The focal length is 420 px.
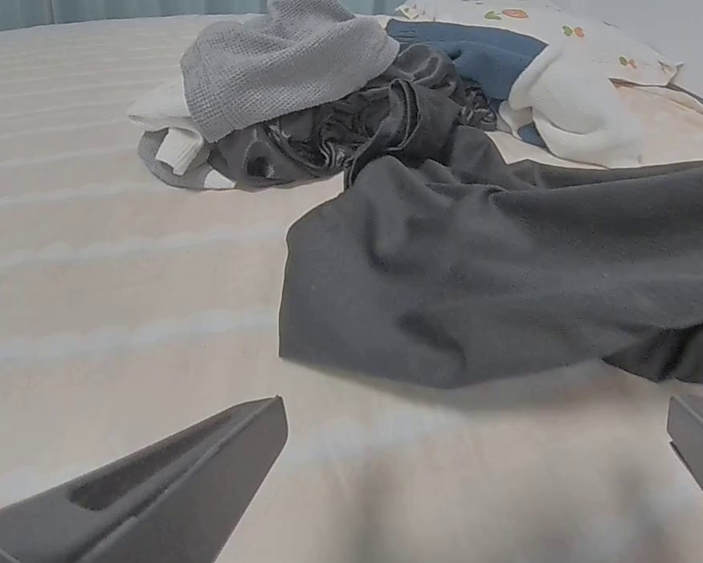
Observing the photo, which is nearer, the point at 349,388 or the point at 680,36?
the point at 349,388

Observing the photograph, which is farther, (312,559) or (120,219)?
(120,219)

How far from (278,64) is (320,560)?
0.29m

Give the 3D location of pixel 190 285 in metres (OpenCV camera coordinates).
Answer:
(-0.094, 0.004, 0.248)

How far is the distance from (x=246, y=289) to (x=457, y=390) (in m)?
0.13

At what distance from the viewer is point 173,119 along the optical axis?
302 mm

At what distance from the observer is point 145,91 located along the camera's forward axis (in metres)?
0.50

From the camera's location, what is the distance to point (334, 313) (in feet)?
0.71

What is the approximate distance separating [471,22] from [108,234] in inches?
25.97

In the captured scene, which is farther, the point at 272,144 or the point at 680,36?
the point at 680,36

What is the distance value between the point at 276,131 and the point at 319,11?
121 mm

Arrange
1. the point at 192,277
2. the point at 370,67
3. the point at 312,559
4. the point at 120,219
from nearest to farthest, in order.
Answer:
the point at 312,559 < the point at 192,277 < the point at 120,219 < the point at 370,67

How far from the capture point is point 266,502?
159mm

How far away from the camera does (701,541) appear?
4.66 inches

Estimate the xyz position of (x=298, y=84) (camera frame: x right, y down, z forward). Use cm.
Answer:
(-4.5, -14.3, 29.4)

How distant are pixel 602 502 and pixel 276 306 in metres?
0.18

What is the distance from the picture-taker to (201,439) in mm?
86

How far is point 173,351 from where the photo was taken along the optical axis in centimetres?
21.3

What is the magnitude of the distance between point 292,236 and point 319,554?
178 millimetres

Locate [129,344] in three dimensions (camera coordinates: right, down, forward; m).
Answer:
(-0.116, 0.035, 0.216)

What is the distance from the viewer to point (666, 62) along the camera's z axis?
54.9 cm

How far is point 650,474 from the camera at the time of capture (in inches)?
5.71

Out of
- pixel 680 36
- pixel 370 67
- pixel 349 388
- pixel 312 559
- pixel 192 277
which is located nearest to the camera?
pixel 312 559
